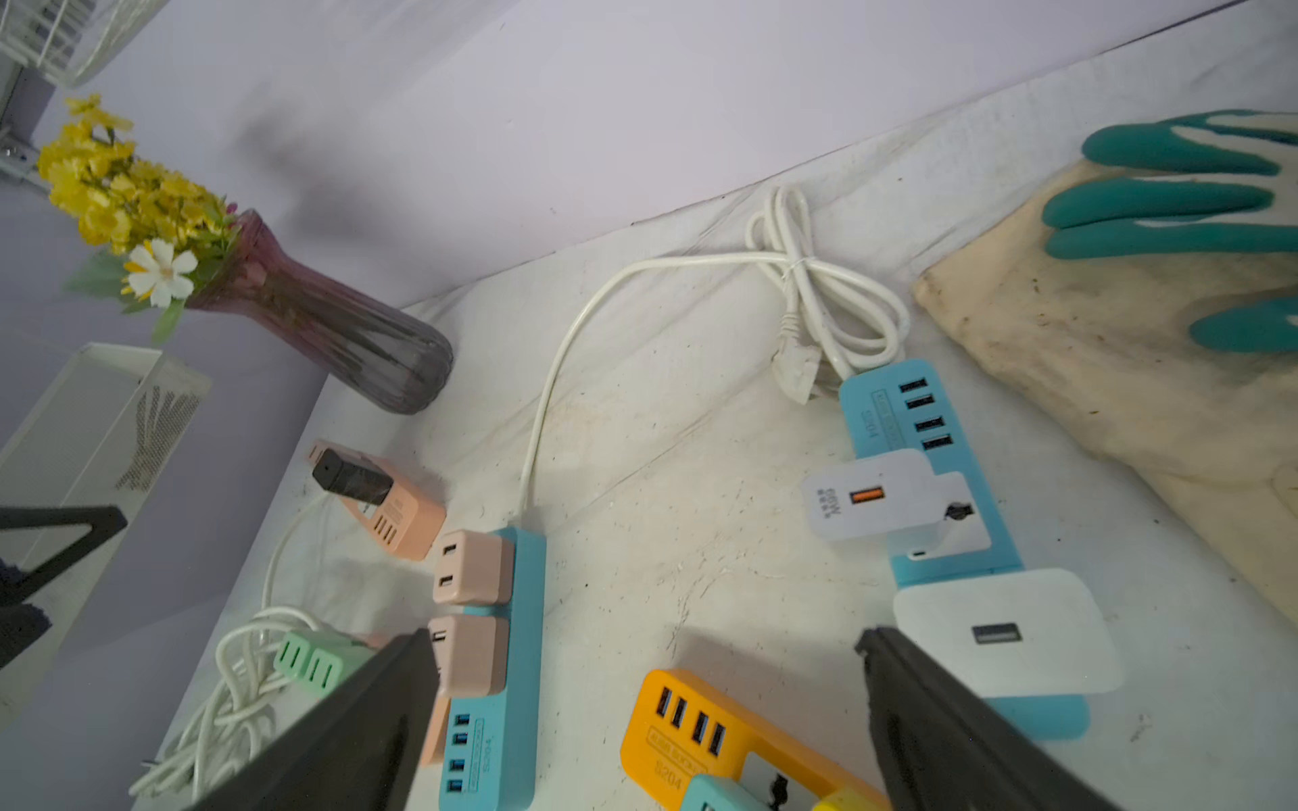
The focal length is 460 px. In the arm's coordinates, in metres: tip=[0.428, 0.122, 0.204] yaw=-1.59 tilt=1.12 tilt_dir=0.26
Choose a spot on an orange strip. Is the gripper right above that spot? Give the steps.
Orange strip: pixel (675, 744)
Where the gripper would land: (825, 694)
Gap right in the picture ≈ -0.071 m
Gap up in the picture ≈ -0.020 m
Picture right, in the arm's axes = (cos(yaw), sin(yaw)) = (cos(-1.59), sin(-1.59)) = (-0.019, -1.000)
Picture up, in the arm's axes = (-sin(yaw), cos(yaw)) = (1.000, -0.019)
Move = gap right × picture right + gap up × picture up = -0.071 × (-0.019, -1.000) + (-0.020) × (1.000, -0.019) = (-0.019, 0.071) m
New position = tip + move = (0.428, 0.122) + (-0.019, 0.071) = (0.409, 0.193) m
Distance to move = √((-0.019)² + 0.071²) = 0.073 m
Lined up (within 0.02 m)? 0.073 ≥ 0.02, so no
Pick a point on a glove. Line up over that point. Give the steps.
Glove: pixel (1163, 238)
Where the gripper would land: (825, 694)
Gap right in the picture ≈ 0.198 m
Gap up in the picture ≈ 0.170 m
Picture right, in the arm's axes = (cos(yaw), sin(yaw)) = (cos(-1.59), sin(-1.59)) = (-0.019, -1.000)
Picture up, in the arm's axes = (-sin(yaw), cos(yaw)) = (1.000, -0.019)
Move = gap right × picture right + gap up × picture up = 0.198 × (-0.019, -1.000) + 0.170 × (1.000, -0.019) = (0.166, -0.201) m
New position = tip + move = (0.428, 0.122) + (0.166, -0.201) = (0.594, -0.079) m
Distance to move = √(0.166² + (-0.201)²) = 0.261 m
Lined up before moving (within 0.02 m)? 0.261 ≥ 0.02, so no
